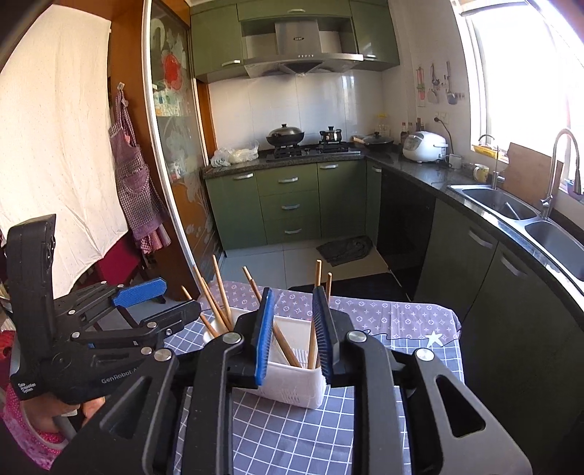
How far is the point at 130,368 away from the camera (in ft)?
0.284

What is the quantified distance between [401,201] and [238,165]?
123.9 centimetres

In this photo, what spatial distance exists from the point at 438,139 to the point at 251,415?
1714mm

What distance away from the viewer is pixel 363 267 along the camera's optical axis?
1.688 metres

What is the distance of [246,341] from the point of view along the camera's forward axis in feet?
0.266

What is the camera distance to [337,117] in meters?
1.920

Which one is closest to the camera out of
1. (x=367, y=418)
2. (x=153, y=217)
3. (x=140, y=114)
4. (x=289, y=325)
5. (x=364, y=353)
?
(x=367, y=418)

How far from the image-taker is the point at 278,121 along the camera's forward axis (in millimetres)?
1919

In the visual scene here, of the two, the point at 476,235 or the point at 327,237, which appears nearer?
the point at 476,235

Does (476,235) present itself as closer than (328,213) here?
Yes

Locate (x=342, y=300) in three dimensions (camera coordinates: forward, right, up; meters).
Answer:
(0.474, 0.116, -0.131)

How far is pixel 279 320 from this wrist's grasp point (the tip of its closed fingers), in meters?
0.141

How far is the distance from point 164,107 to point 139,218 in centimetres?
69.1

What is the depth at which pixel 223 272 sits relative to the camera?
1833 millimetres

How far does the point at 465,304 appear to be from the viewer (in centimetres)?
68.4

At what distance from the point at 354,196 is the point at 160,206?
4.736ft

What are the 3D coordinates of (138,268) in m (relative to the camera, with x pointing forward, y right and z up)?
(1.314, -1.066, -0.192)

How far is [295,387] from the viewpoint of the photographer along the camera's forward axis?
22.4cm

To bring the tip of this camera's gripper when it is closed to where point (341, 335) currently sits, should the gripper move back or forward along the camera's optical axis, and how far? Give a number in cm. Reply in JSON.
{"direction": "back", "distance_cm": 4.8}

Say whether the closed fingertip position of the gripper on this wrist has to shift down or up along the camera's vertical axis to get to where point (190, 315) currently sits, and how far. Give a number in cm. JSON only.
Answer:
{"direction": "down", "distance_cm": 2.3}

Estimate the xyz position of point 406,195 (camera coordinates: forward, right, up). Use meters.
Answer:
(1.128, 0.652, 0.255)

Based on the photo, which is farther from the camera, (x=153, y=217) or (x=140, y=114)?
(x=153, y=217)

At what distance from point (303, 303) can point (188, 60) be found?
1974mm

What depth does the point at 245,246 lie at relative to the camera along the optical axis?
6.466 ft

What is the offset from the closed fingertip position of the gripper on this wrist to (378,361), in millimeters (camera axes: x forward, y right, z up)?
(-67, 28, -3)

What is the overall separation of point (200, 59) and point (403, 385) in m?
2.082

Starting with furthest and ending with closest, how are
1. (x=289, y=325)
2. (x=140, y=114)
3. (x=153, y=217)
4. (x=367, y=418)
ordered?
(x=153, y=217)
(x=140, y=114)
(x=289, y=325)
(x=367, y=418)
